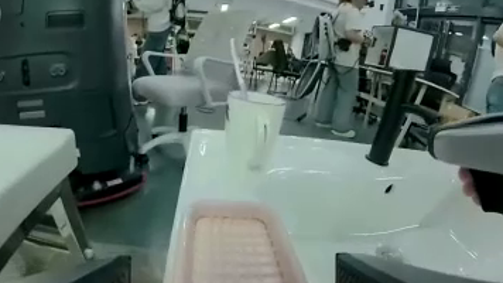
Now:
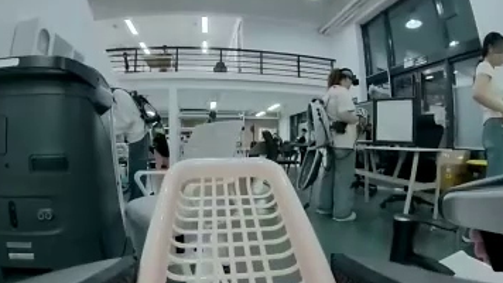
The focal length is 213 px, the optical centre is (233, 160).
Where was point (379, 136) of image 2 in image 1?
[391, 63]
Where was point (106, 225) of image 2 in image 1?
[116, 92]
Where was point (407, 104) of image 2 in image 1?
[428, 39]
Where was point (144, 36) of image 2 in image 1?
out of view
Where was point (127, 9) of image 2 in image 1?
out of view
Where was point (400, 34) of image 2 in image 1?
out of view
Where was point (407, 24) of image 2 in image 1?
out of view
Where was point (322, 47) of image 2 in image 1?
out of view
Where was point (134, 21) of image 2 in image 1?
out of view
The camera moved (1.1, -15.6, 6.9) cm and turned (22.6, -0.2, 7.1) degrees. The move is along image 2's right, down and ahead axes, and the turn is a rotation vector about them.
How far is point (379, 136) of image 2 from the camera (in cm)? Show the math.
Same point in image 1: (391, 63)
Lens distortion: too large to triangulate
Depth ≈ 181.1 cm
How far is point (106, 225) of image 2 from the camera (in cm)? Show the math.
Same point in image 1: (116, 92)
Lens distortion: too large to triangulate
Depth ≈ 68.1 cm
